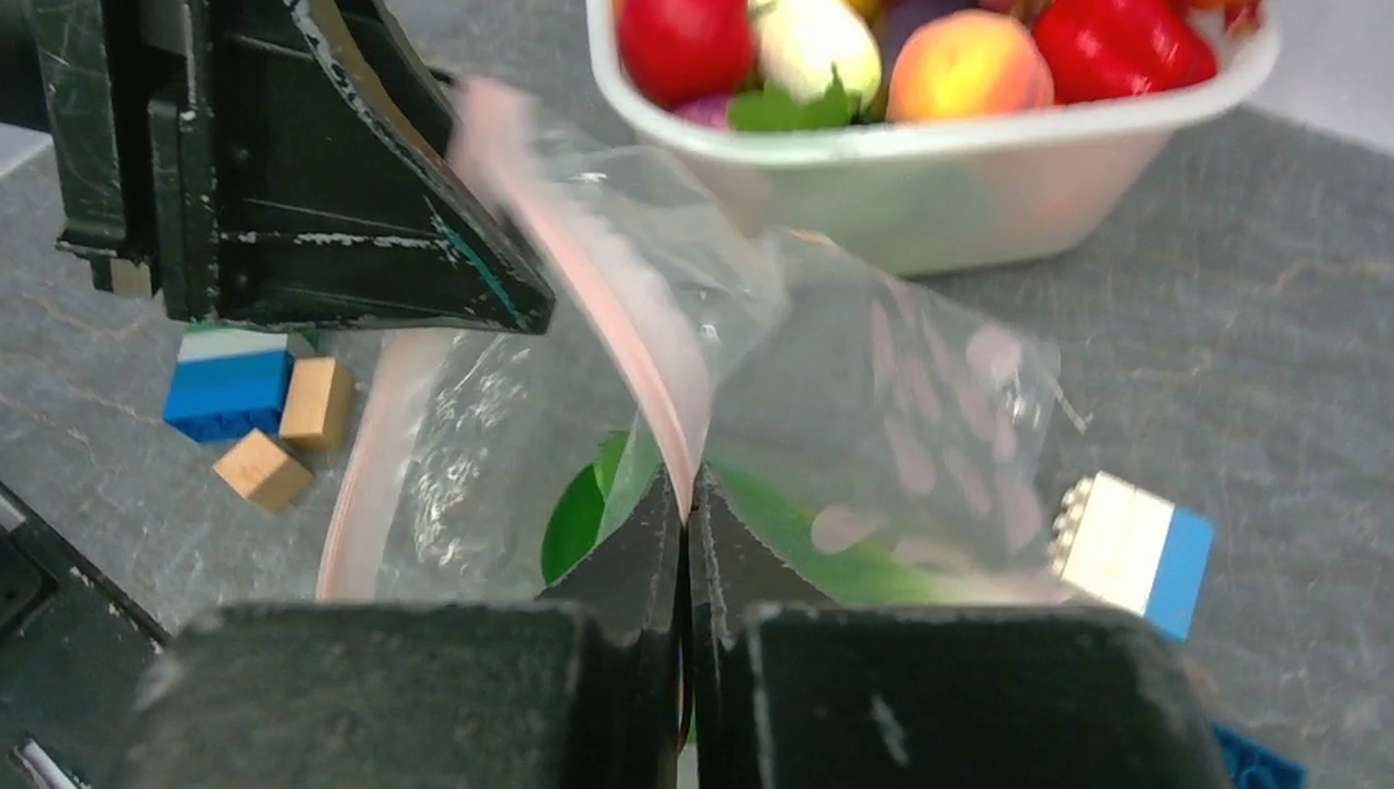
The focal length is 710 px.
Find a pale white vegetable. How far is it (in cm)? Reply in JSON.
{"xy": [816, 40], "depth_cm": 36.2}
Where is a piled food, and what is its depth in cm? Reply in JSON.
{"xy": [747, 64], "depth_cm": 37.5}
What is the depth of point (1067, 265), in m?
0.463
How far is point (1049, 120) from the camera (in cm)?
31.9
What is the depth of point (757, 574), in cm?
8.7
